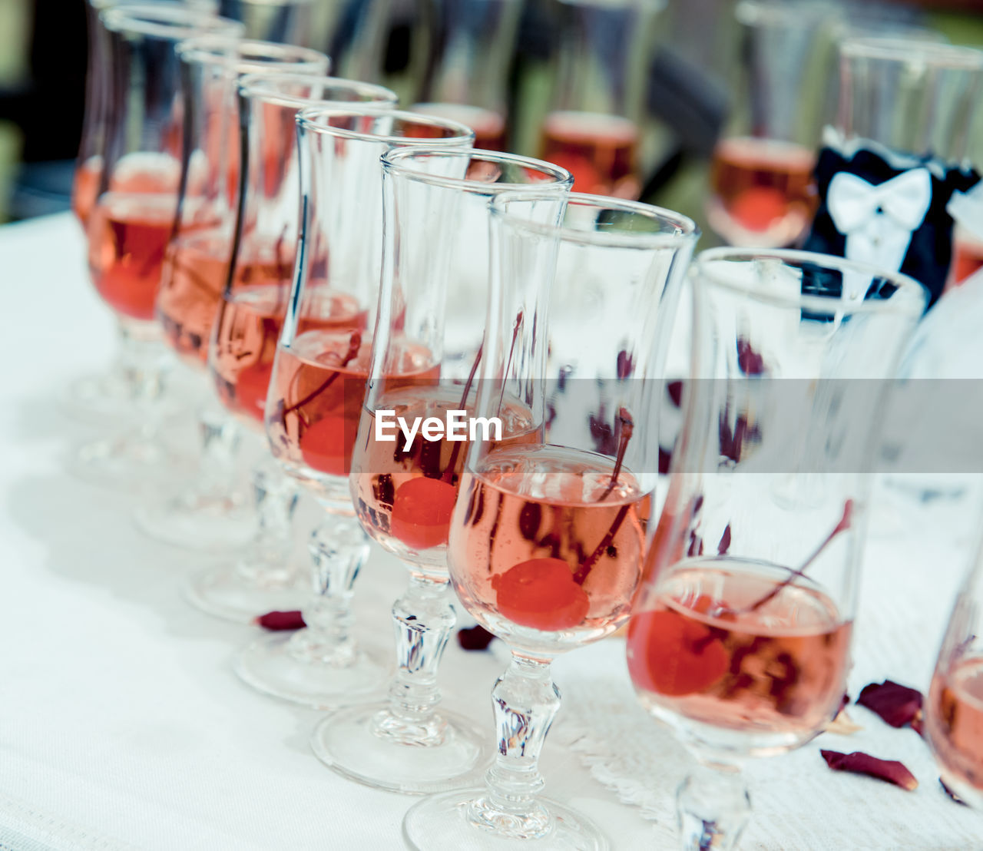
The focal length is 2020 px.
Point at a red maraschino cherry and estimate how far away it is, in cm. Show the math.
Position in the image: (541, 594)
Edges: (491, 583), (590, 605)
Apparent span = sqrt((590 - 491)^2 + (605 - 583)^2) = 101 px
Physical span: about 2.7 cm
Depth = focal length * physical span / apparent span = 2020 * 2.7 / 101 = 54.0 cm
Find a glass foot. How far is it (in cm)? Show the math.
Position in the image: (495, 826)
Edges: (403, 819), (606, 837)
Apparent span = sqrt((606 - 403)^2 + (837 - 819)^2) = 204 px
Physical span: about 5.8 cm
Depth = focal length * physical span / apparent span = 2020 * 5.8 / 204 = 57.4 cm
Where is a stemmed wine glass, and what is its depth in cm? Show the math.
Position in the image: (555, 478)
Edges: (497, 847), (604, 199)
Apparent span = sqrt((604 - 497)^2 + (847 - 199)^2) = 657 px
Physical span: about 18.0 cm
Depth = focal length * physical span / apparent span = 2020 * 18.0 / 657 = 55.3 cm
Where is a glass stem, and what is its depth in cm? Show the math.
Position in the image: (519, 750)
Edges: (509, 836), (529, 660)
Apparent span = sqrt((529 - 509)^2 + (836 - 660)^2) = 177 px
Physical span: about 5.1 cm
Depth = focal length * physical span / apparent span = 2020 * 5.1 / 177 = 58.2 cm
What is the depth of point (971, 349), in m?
0.770
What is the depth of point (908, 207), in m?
0.760
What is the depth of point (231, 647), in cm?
65.8
